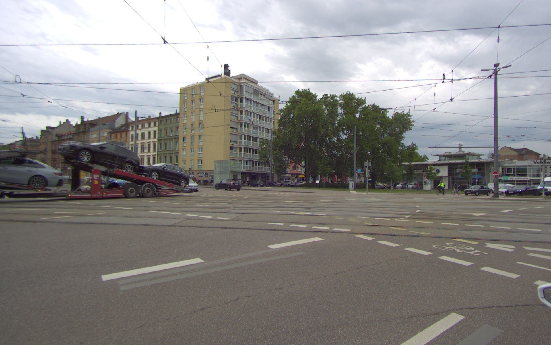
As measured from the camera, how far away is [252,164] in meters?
66.6

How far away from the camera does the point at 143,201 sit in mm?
14660

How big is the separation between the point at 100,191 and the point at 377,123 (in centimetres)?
6354

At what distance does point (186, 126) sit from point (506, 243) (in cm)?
6783

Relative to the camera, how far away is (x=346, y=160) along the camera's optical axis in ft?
190

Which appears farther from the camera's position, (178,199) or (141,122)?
(141,122)

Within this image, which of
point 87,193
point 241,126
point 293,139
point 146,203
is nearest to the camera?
point 146,203

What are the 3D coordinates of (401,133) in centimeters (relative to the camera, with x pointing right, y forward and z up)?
(3028, 6913, 968)

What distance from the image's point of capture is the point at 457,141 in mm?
34781

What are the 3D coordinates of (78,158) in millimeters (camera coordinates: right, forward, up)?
(-12560, 17809, 990)

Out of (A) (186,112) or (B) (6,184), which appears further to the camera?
(A) (186,112)

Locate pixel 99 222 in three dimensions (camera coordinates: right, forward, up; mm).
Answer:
(-4934, 7831, -1277)

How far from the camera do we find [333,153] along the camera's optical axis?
211ft

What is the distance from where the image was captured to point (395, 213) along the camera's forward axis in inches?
447

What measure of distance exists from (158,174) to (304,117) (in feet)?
121

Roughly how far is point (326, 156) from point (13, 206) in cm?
5153

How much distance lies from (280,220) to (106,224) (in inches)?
193

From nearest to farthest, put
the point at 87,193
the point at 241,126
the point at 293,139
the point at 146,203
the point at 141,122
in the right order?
the point at 146,203, the point at 87,193, the point at 293,139, the point at 241,126, the point at 141,122

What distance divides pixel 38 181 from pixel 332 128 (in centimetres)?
6072

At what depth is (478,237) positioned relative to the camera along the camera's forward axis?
681 centimetres

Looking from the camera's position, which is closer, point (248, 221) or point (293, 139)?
point (248, 221)

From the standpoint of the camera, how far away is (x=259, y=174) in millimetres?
70729

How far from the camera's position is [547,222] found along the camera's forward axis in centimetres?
950
